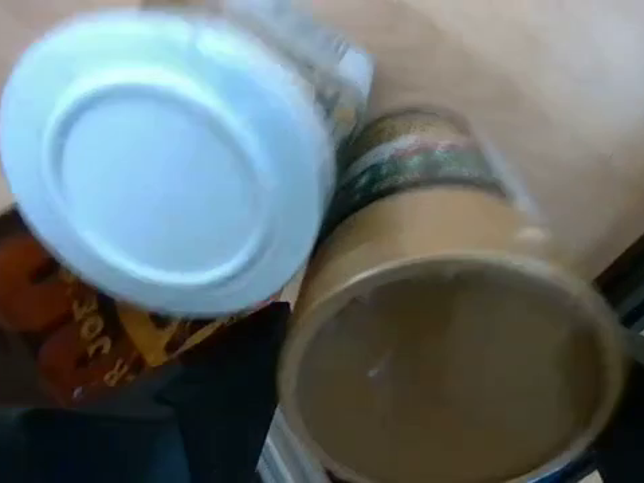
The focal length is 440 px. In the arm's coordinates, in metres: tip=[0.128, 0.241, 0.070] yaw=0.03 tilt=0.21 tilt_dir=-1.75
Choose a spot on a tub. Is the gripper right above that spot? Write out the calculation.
Tub: pixel (451, 356)
Spot straight below the gripper: (420, 316)
Gap right in the picture ~ 0.004 m
Gap up in the picture ~ 0.017 m (as if seen from straight overhead; perspective puts the point's pixel below the landing spot)
Picture right, in the arm's axes = (cos(yaw), sin(yaw)) = (cos(0.03), sin(0.03)) = (1.000, 0.030)
Picture up, in the arm's axes = (-sin(yaw), cos(yaw)) = (-0.030, 1.000)
Move = gap right * picture right + gap up * picture up = 0.004 * (1.000, 0.030) + 0.017 * (-0.030, 1.000) = (0.003, 0.017) m
Goal = tip + move = (0.128, 0.241) + (0.003, 0.017) = (0.131, 0.258) m
Distance to move = sqrt(0.003**2 + 0.017**2) = 0.017 m
Lined up (within 0.02 m)? 0.017 < 0.02, so yes
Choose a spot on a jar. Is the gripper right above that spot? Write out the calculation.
Jar: pixel (169, 161)
Spot straight below the gripper: (420, 316)
Gap right in the picture ~ -0.038 m
Gap up in the picture ~ 0.051 m
Picture right, in the arm's axes = (cos(yaw), sin(yaw)) = (cos(0.03), sin(0.03)) = (1.000, 0.030)
Picture up, in the arm's axes = (-sin(yaw), cos(yaw)) = (-0.030, 1.000)
Move = gap right * picture right + gap up * picture up = -0.038 * (1.000, 0.030) + 0.051 * (-0.030, 1.000) = (-0.040, 0.050) m
Goal = tip + move = (0.128, 0.241) + (-0.040, 0.050) = (0.088, 0.291) m
Distance to move = sqrt((-0.040)**2 + 0.050**2) = 0.064 m
Lined up (within 0.02 m)? 0.064 >= 0.02, so no
